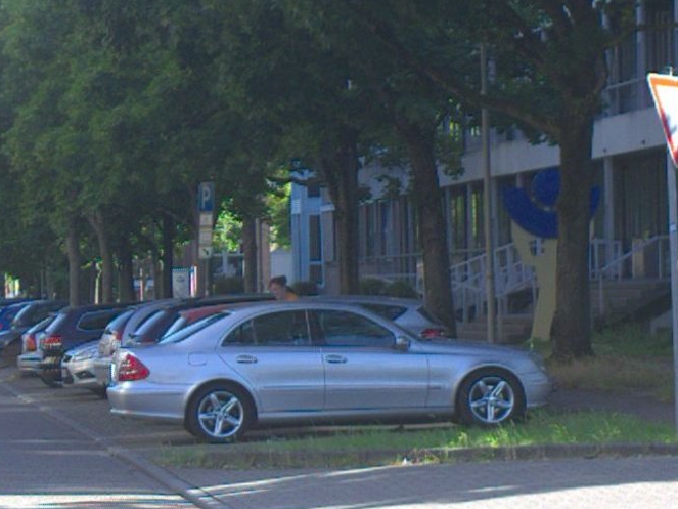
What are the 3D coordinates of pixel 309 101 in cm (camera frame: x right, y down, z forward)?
(-45, -226, 5262)

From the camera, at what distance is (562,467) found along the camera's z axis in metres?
27.1

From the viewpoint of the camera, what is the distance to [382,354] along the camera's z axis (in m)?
36.9

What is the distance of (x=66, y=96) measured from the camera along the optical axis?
6630 cm

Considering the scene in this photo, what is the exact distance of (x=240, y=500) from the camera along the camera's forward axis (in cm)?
2723

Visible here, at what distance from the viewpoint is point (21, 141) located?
71.6 metres

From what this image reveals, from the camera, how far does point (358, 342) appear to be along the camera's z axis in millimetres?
36943

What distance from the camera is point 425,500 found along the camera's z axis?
999 inches

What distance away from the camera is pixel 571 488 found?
83.0 ft

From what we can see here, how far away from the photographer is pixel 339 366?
36.9 meters
